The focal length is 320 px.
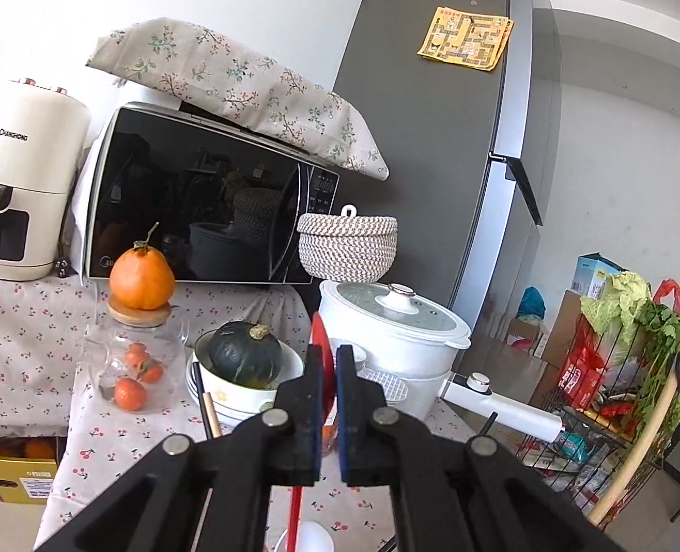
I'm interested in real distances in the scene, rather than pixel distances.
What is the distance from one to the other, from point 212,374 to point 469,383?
0.344 metres

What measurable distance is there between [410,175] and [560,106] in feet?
3.434

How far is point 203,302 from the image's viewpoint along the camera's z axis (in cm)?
54.5

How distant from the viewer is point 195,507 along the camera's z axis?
0.053 metres

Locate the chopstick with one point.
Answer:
[660,419]

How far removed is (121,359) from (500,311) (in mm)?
922

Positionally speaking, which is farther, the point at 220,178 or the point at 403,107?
the point at 403,107

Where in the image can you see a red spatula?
(291, 542)

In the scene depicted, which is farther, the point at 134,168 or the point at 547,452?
the point at 547,452

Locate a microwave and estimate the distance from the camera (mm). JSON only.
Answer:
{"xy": [203, 197], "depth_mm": 445}

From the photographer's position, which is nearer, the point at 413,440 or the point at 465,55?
the point at 413,440

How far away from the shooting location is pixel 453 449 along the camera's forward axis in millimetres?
68

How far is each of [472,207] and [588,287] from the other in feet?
2.537

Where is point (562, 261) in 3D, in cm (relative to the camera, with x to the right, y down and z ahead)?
(190.5, -12.4, 223.3)

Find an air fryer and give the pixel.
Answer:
(13, 182)

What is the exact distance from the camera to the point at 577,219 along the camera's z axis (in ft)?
6.983

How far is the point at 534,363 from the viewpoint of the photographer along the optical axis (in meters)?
2.045

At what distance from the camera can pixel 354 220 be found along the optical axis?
455 millimetres

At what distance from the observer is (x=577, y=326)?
0.450m

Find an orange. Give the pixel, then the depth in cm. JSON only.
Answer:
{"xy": [136, 352], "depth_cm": 30.8}

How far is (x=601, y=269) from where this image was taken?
3.038ft

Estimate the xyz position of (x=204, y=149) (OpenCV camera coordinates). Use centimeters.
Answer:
(-19.9, -18.8, 41.5)
